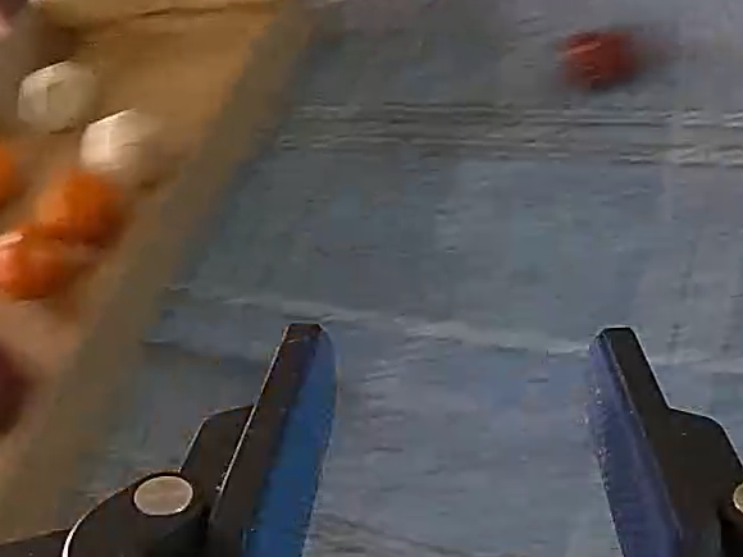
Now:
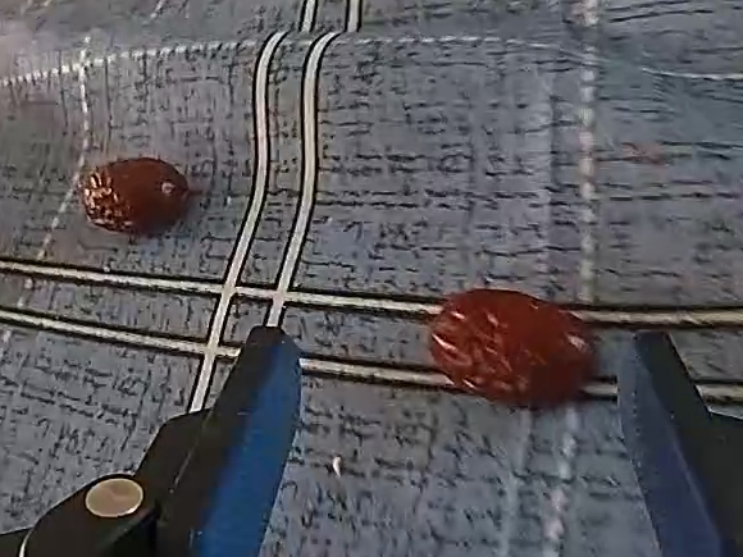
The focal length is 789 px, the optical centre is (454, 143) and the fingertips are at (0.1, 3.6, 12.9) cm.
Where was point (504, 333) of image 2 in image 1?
out of view
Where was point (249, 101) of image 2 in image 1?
[678, 2]
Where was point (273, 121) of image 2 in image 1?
[710, 12]
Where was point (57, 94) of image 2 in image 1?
out of view
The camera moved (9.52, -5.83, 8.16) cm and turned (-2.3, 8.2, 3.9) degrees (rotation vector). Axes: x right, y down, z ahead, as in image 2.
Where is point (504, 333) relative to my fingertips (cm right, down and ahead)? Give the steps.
Same point in image 1: out of view, so can't triangulate
Depth by eye ≈ 14.3 cm
Right of the camera = (x − centre x) × depth ÷ focal length = (504 − 454) × 14.3 ÷ 789 = 0.9 cm
Down from the camera = (y − centre y) × depth ÷ focal length = (333 − 143) × 14.3 ÷ 789 = 3.4 cm
From the fingertips = (right, down, depth) − fingertips = (0.9, 3.4, 14.3) − (0.1, 3.6, 12.9) = (0.8, -0.2, 1.4) cm
Between the fingers? maybe
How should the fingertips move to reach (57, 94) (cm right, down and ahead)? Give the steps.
Same point in image 1: out of view, so can't triangulate
Depth by eye ≈ 23.3 cm
Right of the camera ≈ -12.9 cm
Down from the camera ≈ -1.6 cm
From the fingertips = (right, down, depth) − fingertips = (-12.9, -1.6, 23.3) − (0.1, 3.6, 12.9) = (-13.0, -5.2, 10.4) cm
Between the fingers? no
